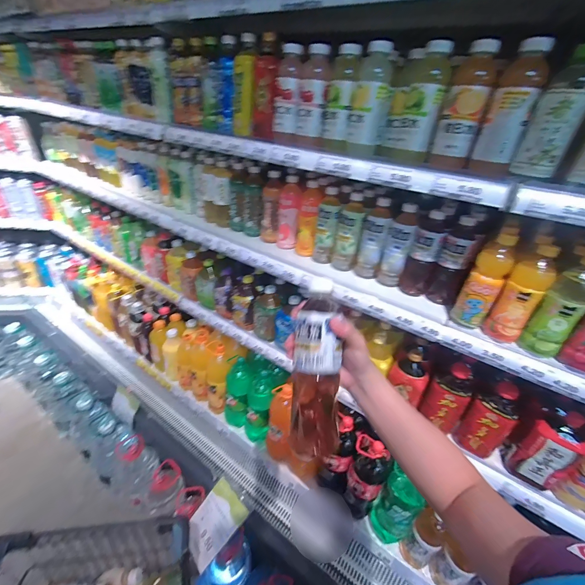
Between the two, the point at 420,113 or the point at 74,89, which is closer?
the point at 420,113

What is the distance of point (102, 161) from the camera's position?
1283mm

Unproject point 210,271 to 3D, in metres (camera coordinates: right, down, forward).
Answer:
(-0.310, -0.077, 1.082)

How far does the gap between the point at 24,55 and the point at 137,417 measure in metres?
1.609

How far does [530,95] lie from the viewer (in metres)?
0.433

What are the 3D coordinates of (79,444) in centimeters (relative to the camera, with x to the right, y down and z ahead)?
(-93.0, 66.2, 125.6)

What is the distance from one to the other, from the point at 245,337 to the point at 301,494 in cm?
56.8

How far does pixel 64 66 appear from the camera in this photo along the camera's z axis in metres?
1.031

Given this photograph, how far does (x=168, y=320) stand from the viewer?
4.524 feet

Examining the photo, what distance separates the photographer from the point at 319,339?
33.6 cm

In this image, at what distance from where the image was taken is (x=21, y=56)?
123.4 centimetres

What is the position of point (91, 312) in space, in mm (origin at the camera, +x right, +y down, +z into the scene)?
(-1102, 109, 1572)

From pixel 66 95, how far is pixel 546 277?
1.637 m

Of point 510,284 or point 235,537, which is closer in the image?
point 510,284

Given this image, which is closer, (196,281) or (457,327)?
(457,327)

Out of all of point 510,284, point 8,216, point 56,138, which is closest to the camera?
point 510,284

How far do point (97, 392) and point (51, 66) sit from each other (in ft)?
4.750

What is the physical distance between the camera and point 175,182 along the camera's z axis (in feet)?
3.474

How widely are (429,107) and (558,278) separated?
1.243 feet

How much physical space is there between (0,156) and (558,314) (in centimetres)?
231.0

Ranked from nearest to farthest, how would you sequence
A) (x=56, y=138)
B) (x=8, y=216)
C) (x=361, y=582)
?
(x=361, y=582) < (x=56, y=138) < (x=8, y=216)

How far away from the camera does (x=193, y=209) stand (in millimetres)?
1092

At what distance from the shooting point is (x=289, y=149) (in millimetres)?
670
